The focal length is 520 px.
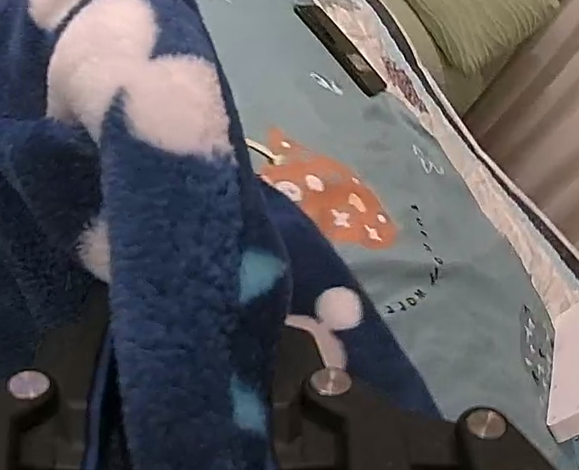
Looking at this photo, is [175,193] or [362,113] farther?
[362,113]

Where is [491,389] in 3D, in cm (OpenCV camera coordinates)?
(17.4, 13.2, 40.4)

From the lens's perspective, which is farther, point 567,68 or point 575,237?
point 575,237

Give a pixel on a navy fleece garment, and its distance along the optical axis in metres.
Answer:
(165, 163), 0.082 metres

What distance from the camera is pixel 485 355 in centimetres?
42.5

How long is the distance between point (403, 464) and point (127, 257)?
52 millimetres

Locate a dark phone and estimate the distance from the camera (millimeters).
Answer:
(340, 40), 659 millimeters

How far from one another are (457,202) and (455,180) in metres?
0.050

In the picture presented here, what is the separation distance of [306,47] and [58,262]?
21.03 inches

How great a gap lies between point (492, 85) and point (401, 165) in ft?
2.906

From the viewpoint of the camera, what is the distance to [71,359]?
84 mm

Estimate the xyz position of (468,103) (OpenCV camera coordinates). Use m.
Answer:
(0.429, -0.287, 1.151)

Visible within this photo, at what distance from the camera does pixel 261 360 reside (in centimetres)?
8.9

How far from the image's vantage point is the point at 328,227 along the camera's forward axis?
393 millimetres

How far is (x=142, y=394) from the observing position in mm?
76

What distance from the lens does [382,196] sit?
0.462m

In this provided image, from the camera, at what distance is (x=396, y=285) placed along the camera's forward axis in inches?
15.63

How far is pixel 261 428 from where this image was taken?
0.265 feet
